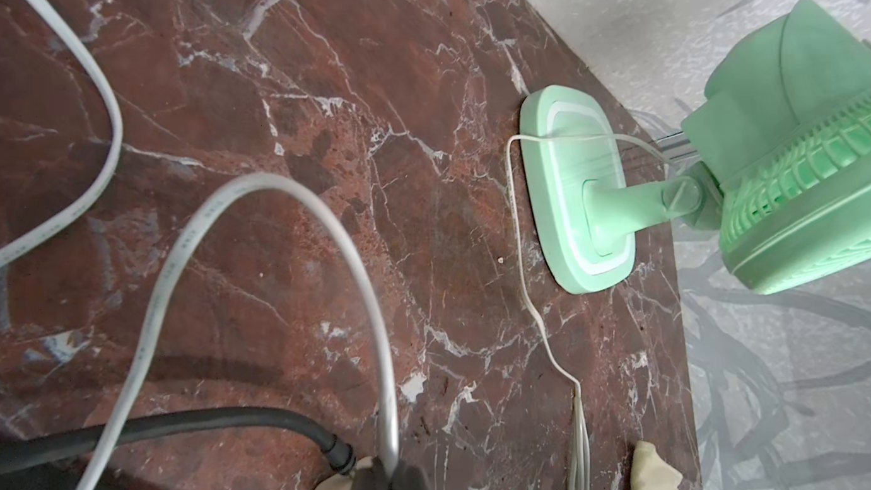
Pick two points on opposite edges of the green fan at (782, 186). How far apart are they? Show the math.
Physical size ~ 17.0 cm
Opposite edges: (734, 47), (814, 278)
Size in pixels = sqrt((814 - 734)**2 + (278 - 47)**2) = 244 px
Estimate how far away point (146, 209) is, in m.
0.17
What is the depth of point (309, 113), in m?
0.23
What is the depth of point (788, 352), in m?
0.59
